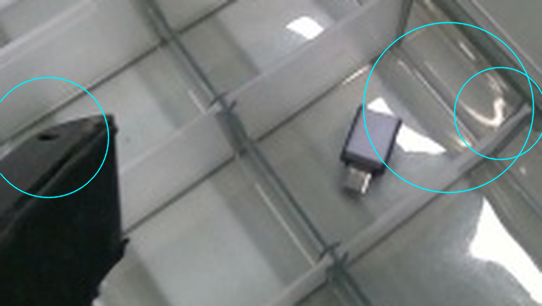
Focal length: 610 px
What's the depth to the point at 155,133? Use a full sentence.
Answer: The z-distance from the camera to the point at 155,133 is 20.2 centimetres.
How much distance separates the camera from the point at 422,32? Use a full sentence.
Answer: Judging by eye, the point at 422,32 is 20.1 centimetres from the camera.
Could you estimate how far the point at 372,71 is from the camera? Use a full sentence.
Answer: From where the picture was taken, the point at 372,71 is about 20.1 centimetres away.
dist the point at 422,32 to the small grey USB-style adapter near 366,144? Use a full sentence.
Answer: The segment joining the point at 422,32 and the small grey USB-style adapter near 366,144 has a length of 4.7 centimetres.
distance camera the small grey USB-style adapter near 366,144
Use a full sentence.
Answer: Relative to the camera, the small grey USB-style adapter near 366,144 sits at a depth of 18.5 centimetres.
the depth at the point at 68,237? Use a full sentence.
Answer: The camera is separated from the point at 68,237 by 7.8 centimetres.
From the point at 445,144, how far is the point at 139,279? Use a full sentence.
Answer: As the crow flies, the point at 445,144 to the point at 139,279 is 10.3 centimetres.
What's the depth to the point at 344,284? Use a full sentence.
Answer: Relative to the camera, the point at 344,284 sits at a depth of 18.1 centimetres.
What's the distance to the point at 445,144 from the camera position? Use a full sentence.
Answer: The depth of the point at 445,144 is 19.2 centimetres.
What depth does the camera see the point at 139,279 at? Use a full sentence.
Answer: The camera sees the point at 139,279 at a depth of 18.9 centimetres.
